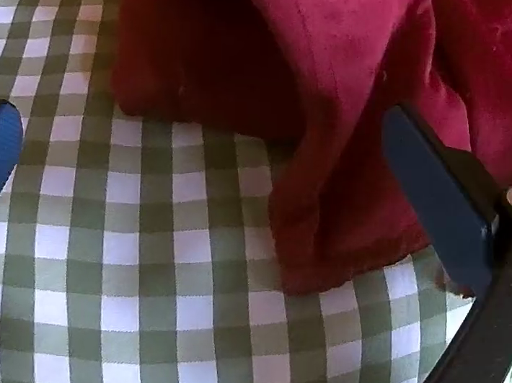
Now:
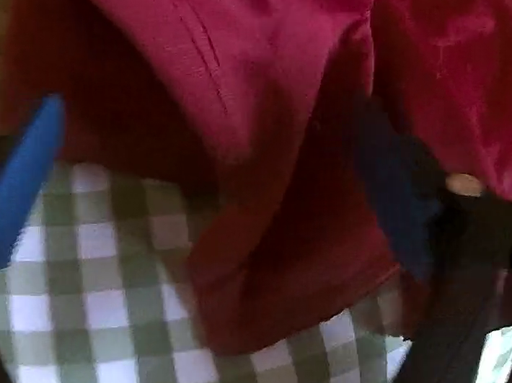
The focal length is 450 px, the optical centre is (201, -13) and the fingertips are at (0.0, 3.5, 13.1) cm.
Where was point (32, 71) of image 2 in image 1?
[138, 46]
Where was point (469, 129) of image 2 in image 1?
out of view
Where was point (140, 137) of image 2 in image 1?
[232, 99]
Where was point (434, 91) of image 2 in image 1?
[491, 62]
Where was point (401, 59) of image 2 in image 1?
[459, 34]
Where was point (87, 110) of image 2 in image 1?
[187, 76]
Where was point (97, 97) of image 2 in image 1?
[196, 65]
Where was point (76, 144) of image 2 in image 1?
[178, 104]
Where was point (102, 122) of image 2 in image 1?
[201, 83]
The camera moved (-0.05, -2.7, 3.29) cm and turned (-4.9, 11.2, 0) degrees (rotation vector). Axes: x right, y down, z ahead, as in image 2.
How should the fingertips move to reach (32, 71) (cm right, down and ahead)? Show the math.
Same point in image 1: (138, 46)
Lens distortion: too large to triangulate
Estimated depth ≈ 18.3 cm
Right of the camera ≈ -7.4 cm
Down from the camera ≈ 3.6 cm
From the fingertips = (right, down, depth) - fingertips = (-7.4, 3.6, 18.3) - (0.0, 3.5, 13.1) = (-7.4, 0.1, 5.2) cm
Would the fingertips close on that exact spot? no
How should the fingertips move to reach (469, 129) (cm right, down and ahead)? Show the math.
Same point in image 1: out of view, so can't triangulate
Estimated depth ≈ 14.0 cm
Right of the camera ≈ 10.0 cm
Down from the camera ≈ 5.3 cm
From the fingertips = (right, down, depth) - fingertips = (10.0, 5.3, 14.0) - (0.0, 3.5, 13.1) = (10.0, 1.8, 0.9) cm
Would the fingertips close on that exact spot? no
